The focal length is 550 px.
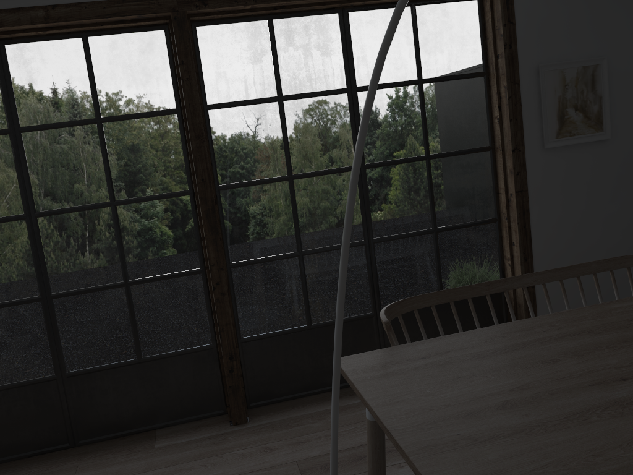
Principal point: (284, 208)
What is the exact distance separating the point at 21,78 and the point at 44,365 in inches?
58.3

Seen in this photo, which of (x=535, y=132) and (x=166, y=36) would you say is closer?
(x=166, y=36)

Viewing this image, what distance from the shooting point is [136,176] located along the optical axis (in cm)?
286

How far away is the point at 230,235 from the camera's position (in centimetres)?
299

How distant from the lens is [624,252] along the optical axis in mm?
3305

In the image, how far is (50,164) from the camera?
109 inches

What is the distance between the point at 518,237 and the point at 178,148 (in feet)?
6.54

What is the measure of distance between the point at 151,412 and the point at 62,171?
1385mm

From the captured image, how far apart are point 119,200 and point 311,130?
1.09 meters

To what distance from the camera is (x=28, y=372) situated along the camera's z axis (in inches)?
112

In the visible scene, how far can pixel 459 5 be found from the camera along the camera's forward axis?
3105mm

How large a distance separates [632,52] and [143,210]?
9.63 ft

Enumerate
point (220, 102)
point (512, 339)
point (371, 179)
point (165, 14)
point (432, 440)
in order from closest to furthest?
point (432, 440), point (512, 339), point (165, 14), point (220, 102), point (371, 179)

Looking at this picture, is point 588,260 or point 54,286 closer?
point 54,286

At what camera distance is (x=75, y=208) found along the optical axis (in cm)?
282

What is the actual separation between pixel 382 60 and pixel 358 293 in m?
2.12

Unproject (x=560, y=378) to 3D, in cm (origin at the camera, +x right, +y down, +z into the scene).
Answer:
(75, 46, 148)

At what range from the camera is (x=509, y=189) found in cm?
318

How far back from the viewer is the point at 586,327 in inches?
70.3

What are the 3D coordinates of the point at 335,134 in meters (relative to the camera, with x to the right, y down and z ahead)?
(0.28, -0.41, 3.04)

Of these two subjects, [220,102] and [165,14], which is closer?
[165,14]

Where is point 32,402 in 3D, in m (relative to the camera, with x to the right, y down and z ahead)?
(-1.33, 1.02, 2.88)

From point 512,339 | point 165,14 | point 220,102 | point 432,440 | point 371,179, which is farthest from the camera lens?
point 371,179
